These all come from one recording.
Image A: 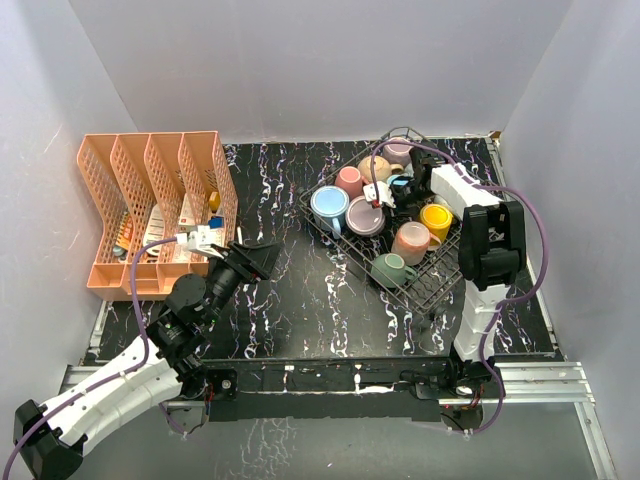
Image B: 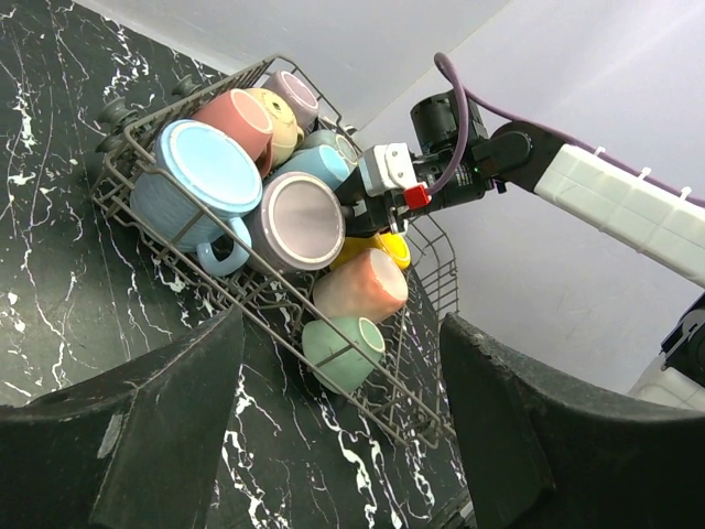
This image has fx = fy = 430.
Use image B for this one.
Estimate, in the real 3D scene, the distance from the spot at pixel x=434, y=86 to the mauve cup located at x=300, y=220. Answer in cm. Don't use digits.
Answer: sixty-two centimetres
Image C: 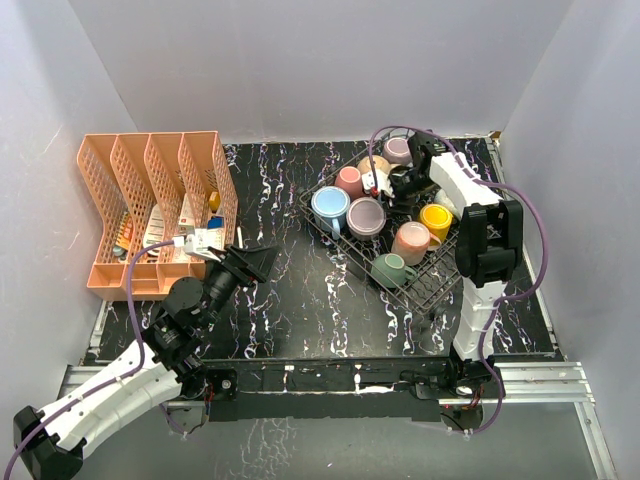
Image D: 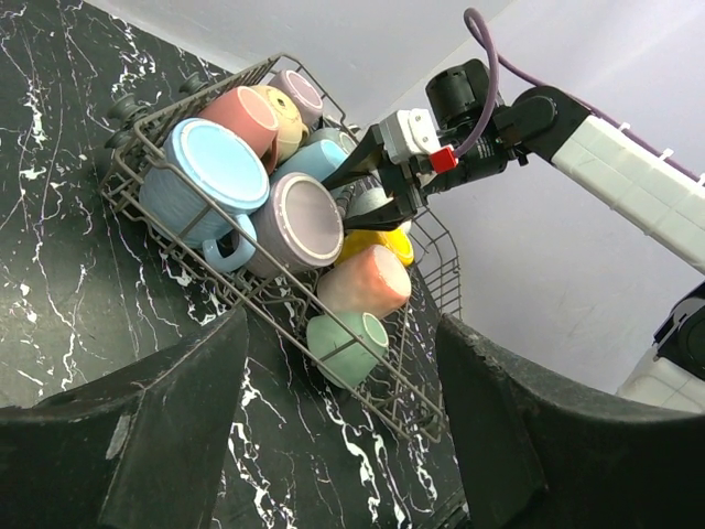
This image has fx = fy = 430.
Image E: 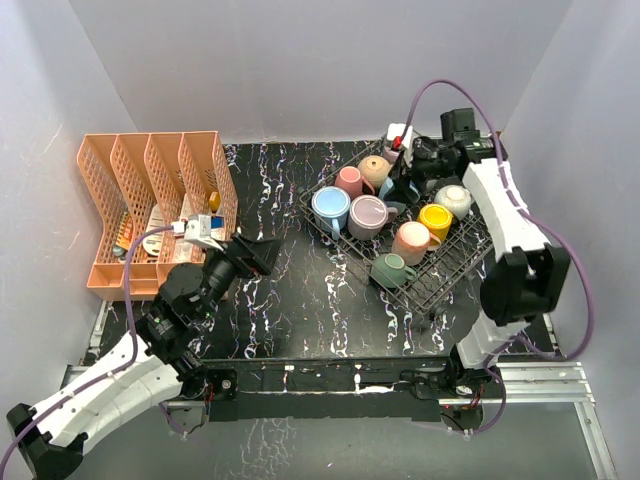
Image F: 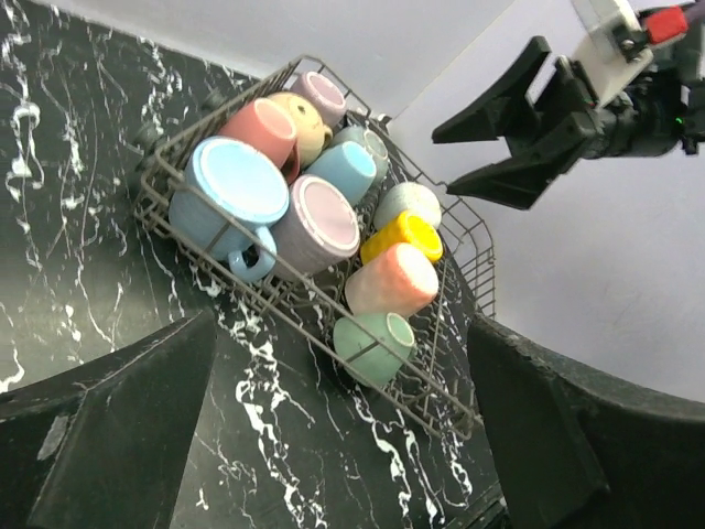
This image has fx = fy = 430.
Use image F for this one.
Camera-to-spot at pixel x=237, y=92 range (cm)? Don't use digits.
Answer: sixty-six centimetres
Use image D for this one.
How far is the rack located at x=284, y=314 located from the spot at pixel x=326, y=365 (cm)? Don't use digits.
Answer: eight centimetres
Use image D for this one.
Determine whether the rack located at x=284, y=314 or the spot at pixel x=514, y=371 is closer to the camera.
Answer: the spot at pixel x=514, y=371
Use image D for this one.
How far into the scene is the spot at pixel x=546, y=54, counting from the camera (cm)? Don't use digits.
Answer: seventy-eight centimetres
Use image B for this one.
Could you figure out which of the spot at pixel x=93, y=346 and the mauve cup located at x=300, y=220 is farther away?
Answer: the mauve cup located at x=300, y=220
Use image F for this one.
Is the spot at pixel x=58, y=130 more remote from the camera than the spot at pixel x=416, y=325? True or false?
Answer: false
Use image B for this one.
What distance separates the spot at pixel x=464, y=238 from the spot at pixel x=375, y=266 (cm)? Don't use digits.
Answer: thirty-nine centimetres
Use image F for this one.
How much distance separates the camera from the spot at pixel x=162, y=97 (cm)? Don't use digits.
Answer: fifty-five centimetres
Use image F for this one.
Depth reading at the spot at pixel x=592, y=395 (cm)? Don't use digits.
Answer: eight centimetres
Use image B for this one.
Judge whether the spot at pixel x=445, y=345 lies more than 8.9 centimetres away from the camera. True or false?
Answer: true
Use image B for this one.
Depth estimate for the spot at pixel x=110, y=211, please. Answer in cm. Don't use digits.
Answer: thirty-eight centimetres
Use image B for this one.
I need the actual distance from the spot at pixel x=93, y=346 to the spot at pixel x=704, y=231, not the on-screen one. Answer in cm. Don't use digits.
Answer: fifty centimetres
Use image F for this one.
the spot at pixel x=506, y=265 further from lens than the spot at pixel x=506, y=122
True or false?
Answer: true
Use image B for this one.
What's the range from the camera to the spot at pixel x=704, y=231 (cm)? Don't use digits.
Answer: thirty-six centimetres
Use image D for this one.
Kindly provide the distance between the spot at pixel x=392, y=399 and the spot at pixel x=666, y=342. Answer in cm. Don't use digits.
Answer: twenty-nine centimetres
